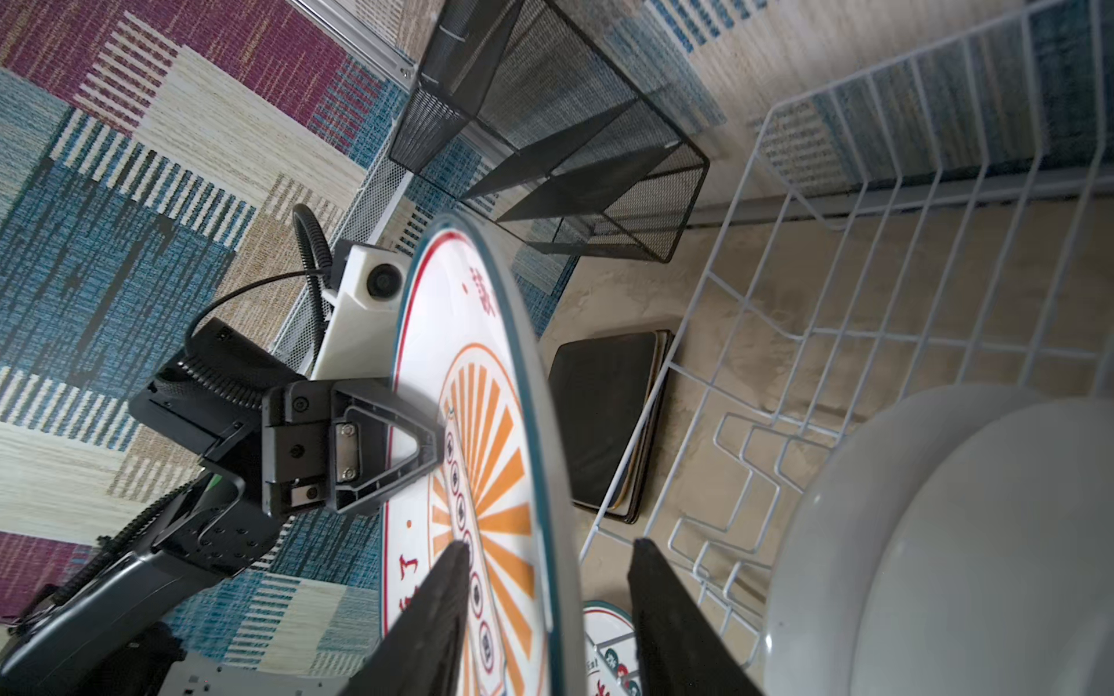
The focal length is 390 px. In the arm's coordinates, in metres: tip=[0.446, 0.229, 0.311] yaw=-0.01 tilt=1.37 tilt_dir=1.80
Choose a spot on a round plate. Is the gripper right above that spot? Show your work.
Round plate: pixel (493, 499)
Where the gripper would land: (776, 637)
Gap right in the image ≈ -0.022 m
Gap up in the image ≈ 0.023 m
Image right, in the arm's axes = (cos(yaw), sin(yaw)) = (cos(-0.01), sin(-0.01)) = (1.000, -0.010)
Image up, in the arm's axes = (-sin(yaw), cos(yaw)) = (0.010, 1.000)
Move = gap right · image right + gap up · image up = -0.022 · (1.000, -0.010) + 0.023 · (0.010, 1.000) = (-0.022, 0.023) m
New position = tip + move = (0.446, 0.229) + (-0.022, 0.023) = (0.424, 0.252) m
Length of the move = √((-0.022)² + 0.023²) = 0.032 m
Lined up (within 0.02 m)? 0.032 ≥ 0.02, so no
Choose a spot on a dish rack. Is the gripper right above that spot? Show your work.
Dish rack: pixel (957, 138)
Where the gripper would land: (776, 637)
Gap right in the image ≈ 0.209 m
Gap up in the image ≈ 0.290 m
Image right, in the arm's axes = (cos(yaw), sin(yaw)) = (cos(-0.01), sin(-0.01)) = (1.000, -0.010)
Image up, in the arm's axes = (-sin(yaw), cos(yaw)) = (0.010, 1.000)
Move = gap right · image right + gap up · image up = 0.209 · (1.000, -0.010) + 0.290 · (0.010, 1.000) = (0.212, 0.288) m
New position = tip + move = (0.446, 0.229) + (0.212, 0.288) = (0.658, 0.517) m
Length of the move = √(0.212² + 0.288²) = 0.358 m
Lined up (within 0.02 m)? 0.358 ≥ 0.02, so no
